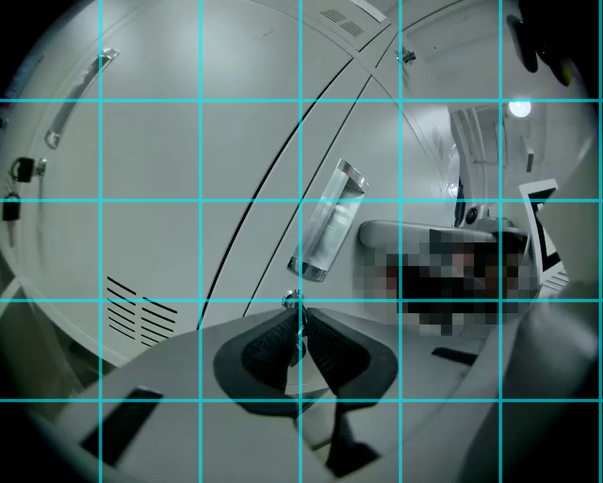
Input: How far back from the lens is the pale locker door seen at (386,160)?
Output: 14.0 centimeters
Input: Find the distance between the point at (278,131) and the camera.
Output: 9.2 centimeters
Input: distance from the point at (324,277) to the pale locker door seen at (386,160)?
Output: 15.1 centimeters
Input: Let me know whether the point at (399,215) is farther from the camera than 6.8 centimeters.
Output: yep
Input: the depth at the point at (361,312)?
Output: 17.6 centimeters
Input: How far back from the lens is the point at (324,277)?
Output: 13.6 centimeters
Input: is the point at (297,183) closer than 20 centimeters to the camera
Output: yep
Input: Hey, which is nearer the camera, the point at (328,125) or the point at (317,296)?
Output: the point at (328,125)
